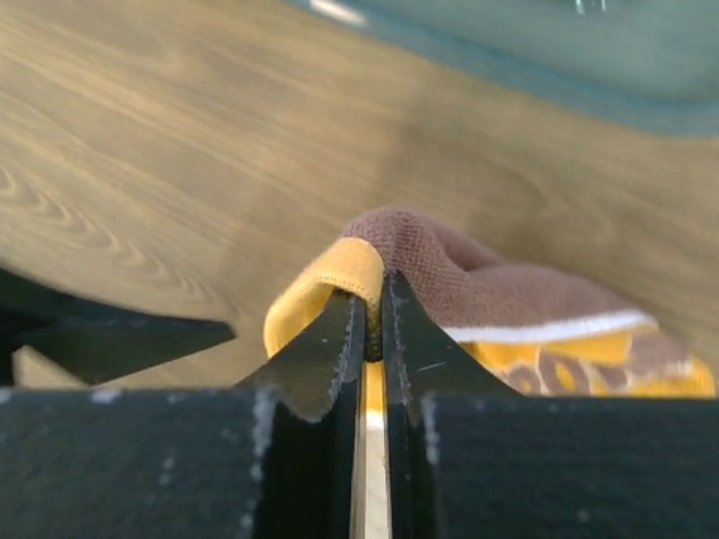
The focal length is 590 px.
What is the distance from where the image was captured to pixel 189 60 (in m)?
0.415

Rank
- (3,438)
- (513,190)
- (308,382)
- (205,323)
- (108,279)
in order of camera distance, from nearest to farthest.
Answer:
(3,438) < (308,382) < (205,323) < (513,190) < (108,279)

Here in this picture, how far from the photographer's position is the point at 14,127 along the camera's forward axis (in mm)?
456

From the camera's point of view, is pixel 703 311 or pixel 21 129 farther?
pixel 21 129

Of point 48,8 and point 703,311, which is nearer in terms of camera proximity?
point 703,311

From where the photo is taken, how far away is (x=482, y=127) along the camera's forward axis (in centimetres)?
34.6

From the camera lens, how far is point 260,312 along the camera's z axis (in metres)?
0.373

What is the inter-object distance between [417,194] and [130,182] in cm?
21.0

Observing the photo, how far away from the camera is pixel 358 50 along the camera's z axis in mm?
376

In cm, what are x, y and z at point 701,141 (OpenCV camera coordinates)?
(18.6, -7.0, 30.9)

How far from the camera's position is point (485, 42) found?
34.9 centimetres

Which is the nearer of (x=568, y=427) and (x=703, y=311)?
(x=568, y=427)

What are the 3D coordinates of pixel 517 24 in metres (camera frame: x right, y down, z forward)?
(0.095, -0.149, 0.344)

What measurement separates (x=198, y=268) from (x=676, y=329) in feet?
0.953

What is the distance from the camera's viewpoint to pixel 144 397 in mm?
36

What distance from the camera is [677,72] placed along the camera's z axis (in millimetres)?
315

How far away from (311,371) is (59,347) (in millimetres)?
207

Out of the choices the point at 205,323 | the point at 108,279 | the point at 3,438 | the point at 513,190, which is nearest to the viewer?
the point at 3,438

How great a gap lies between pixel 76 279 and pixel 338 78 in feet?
0.768

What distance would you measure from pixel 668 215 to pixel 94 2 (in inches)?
17.34

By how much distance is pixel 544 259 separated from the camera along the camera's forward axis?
0.326m

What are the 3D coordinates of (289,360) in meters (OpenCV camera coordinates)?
(-0.011, 0.014, 0.089)

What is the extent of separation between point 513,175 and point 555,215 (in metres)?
0.034
